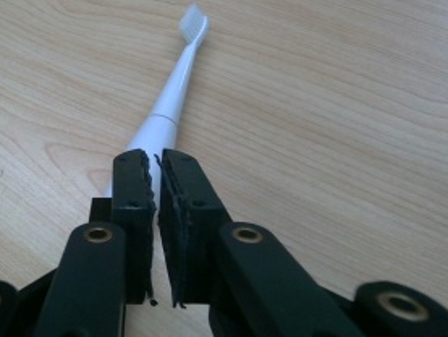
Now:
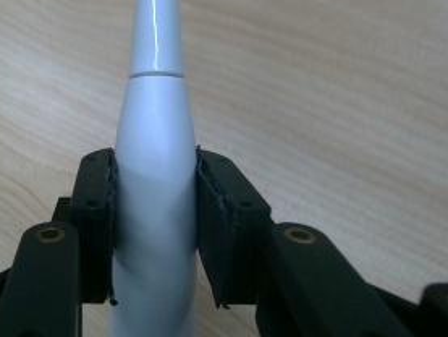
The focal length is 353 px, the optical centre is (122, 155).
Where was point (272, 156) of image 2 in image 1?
[226, 119]
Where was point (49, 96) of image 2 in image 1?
[42, 73]
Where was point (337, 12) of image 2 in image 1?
[276, 25]
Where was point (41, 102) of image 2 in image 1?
[34, 77]
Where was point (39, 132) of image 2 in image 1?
[30, 97]
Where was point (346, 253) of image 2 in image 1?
[291, 194]
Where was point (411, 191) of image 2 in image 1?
[343, 147]
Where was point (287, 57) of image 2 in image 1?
[238, 52]
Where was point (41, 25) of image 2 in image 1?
[42, 25]
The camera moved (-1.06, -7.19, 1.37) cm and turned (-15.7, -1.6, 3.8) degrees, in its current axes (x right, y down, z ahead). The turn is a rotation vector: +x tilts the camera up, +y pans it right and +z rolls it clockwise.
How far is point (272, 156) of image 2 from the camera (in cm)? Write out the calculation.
Match in image 1: (226, 119)
Lens distortion: small
Corrected for the turn = (226, 119) rotated by (15.7, 1.6, -3.8) degrees = (239, 7)
Shift in y = 7 - 156 = -149 px
Pixels from centre = 7 - 155 = -148 px
Depth = (focal length * move down - pixels from centre * move ahead) / shift = (353 * (-7.19) - (-148) * 1.37) / (-149) = (-2538.07 - (-202.76)) / (-149) = -2335.31 / (-149) = 15.7 cm
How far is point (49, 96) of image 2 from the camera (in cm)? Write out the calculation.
Match in image 1: (42, 73)
Lens distortion: small
Corrected for the turn = (42, 73) rotated by (15.7, 1.6, -3.8) degrees = (35, -32)
Shift in y = -32 - 96 = -128 px
Pixels from centre = -32 - 155 = -187 px
Depth = (focal length * move down - pixels from centre * move ahead) / shift = (353 * (-7.19) - (-187) * 1.37) / (-128) = (-2538.07 - (-256.19)) / (-128) = -2281.88 / (-128) = 17.8 cm
